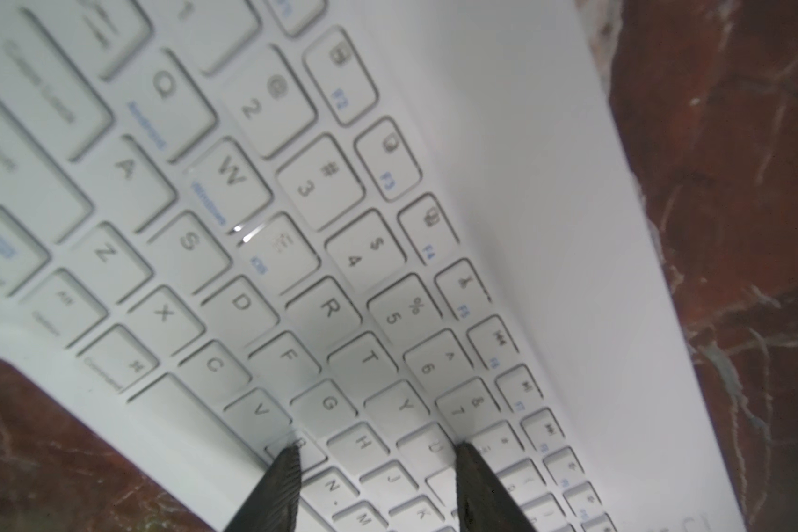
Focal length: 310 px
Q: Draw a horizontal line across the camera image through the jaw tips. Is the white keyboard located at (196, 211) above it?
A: Yes.
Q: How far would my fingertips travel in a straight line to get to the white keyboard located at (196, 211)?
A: Distance is 0.080 m.
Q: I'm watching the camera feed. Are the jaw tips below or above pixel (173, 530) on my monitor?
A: The jaw tips appear above pixel (173, 530) in the camera image.
